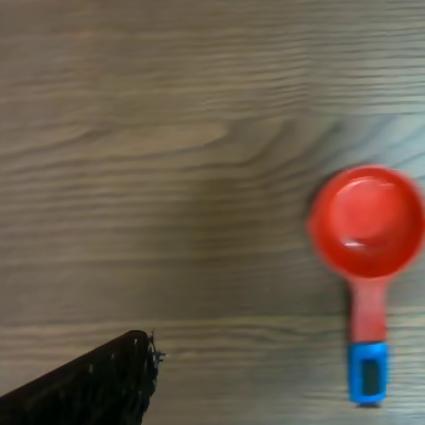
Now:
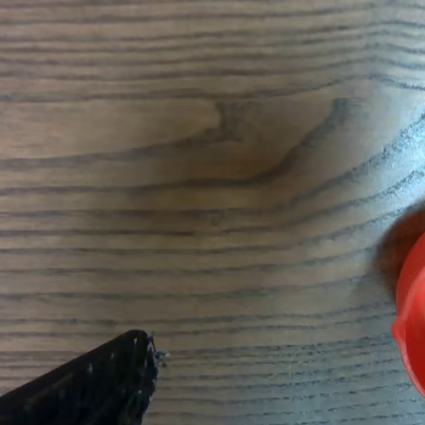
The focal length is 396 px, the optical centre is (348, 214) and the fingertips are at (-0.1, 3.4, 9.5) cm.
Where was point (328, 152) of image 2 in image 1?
[282, 148]
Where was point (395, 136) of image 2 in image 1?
[317, 139]
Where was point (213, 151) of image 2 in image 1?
[222, 149]
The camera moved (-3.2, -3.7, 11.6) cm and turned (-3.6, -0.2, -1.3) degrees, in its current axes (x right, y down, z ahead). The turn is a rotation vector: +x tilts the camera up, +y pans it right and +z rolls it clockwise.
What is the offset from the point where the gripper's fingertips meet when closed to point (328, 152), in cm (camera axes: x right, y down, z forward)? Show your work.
Match in image 1: (282, 148)
Lens distortion: small
Without the rotation = (282, 148) rotated by (3.6, 0.2, 1.3) degrees = (284, 121)
Shift in x = 284 - 328 = -44 px
Pixels from centre = 284 - 348 = -64 px
Depth = (focal length · move right - pixels from centre · move ahead) / shift = (396 · (-3.2) - (-64) · 11.6) / (-44) = (-1267.2 - (-742.4)) / (-44) = -524.8 / (-44) = 11.9 cm
Right of the camera = (x - centre x) · depth / focal length = (328 - 348) · 11.9 / 396 = -0.6 cm
Down from the camera = (y - centre y) · depth / focal length = (152 - 214) · 11.9 / 396 = -1.9 cm
Offset = (right, down, depth) - fingertips = (-0.6, -1.9, 11.9) - (-0.1, 3.4, 9.5) = (-0.5, -5.3, 2.4) cm
If I closed now, would that point be between the fingertips? no
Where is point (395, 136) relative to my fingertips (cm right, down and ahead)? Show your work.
Match in image 1: (317, 139)
Lens distortion: small
Without the rotation = (317, 139) rotated by (3.6, 0.2, 1.3) degrees = (320, 112)
Shift in x = 320 - 395 = -75 px
Pixels from centre = 320 - 348 = -28 px
Depth = (focal length · move right - pixels from centre · move ahead) / shift = (396 · (-3.2) - (-28) · 11.6) / (-75) = (-1267.2 - (-324.8)) / (-75) = -942.4 / (-75) = 12.6 cm
Right of the camera = (x - centre x) · depth / focal length = (395 - 348) · 12.6 / 396 = 1.5 cm
Down from the camera = (y - centre y) · depth / focal length = (136 - 214) · 12.6 / 396 = -2.5 cm
Offset = (right, down, depth) - fingertips = (1.5, -2.5, 12.6) - (-0.1, 3.4, 9.5) = (1.6, -5.9, 3.1) cm
If I closed now, would that point be between the fingertips? no
